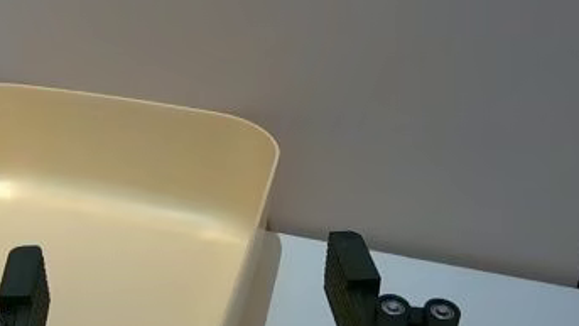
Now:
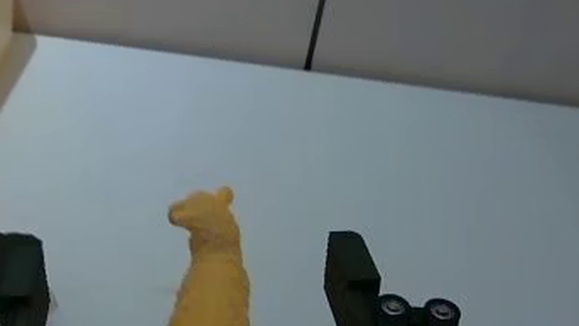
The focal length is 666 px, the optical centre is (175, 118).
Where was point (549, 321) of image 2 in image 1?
out of view
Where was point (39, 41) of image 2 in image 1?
[283, 239]
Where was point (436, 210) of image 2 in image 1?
out of view
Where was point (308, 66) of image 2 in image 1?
out of view
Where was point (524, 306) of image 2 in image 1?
out of view
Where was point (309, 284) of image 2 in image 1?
out of view
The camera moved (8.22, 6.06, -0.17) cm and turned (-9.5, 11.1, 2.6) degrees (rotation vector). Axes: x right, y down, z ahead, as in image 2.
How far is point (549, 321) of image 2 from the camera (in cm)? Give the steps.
In image 1: out of view, so can't triangulate
Depth by eye ≈ 30.7 cm
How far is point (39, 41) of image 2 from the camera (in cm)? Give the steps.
In image 1: (283, 239)
Lens distortion: small
Corrected for the turn = (283, 239) rotated by (9.5, -11.1, -2.6) degrees = (155, 124)
Shift in x = 155 - 39 = 116 px
Pixels from centre = 155 - 175 = -20 px
Depth = (focal length * move right - pixels from centre * move ahead) / shift = (666 * 8.22 - (-20) * (-0.17)) / 116 = (5474.52 - 3.4) / 116 = 5471.12 / 116 = 47.2 cm
